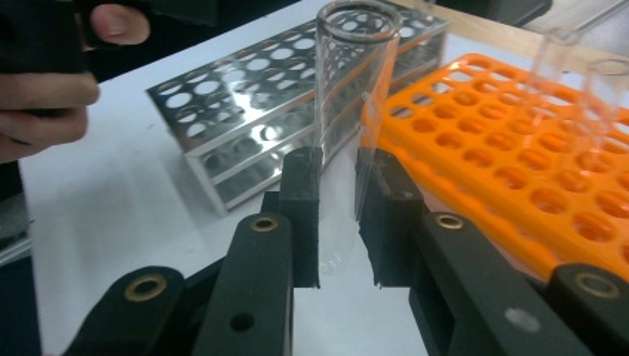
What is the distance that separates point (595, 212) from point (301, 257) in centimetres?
17.4

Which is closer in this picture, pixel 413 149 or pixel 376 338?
pixel 376 338

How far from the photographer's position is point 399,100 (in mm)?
252

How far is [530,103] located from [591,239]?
8.8 centimetres

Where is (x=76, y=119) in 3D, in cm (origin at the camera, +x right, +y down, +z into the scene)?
(-13.8, -3.4, 18.5)

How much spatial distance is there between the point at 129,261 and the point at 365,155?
235mm

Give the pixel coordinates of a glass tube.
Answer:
(349, 111)

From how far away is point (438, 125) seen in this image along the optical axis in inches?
8.96

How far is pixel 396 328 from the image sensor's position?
7.40 inches

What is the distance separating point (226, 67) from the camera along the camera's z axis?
268 mm

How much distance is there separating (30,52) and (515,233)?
0.909 ft

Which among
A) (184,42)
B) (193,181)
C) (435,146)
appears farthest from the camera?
(184,42)

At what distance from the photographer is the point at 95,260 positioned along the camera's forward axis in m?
0.246

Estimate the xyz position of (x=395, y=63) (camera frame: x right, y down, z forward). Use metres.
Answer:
(0.073, -0.103, 0.289)

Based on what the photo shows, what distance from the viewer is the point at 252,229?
7.2cm

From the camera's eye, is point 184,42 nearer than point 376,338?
No

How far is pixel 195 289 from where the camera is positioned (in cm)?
6.5

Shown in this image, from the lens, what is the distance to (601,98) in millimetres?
148
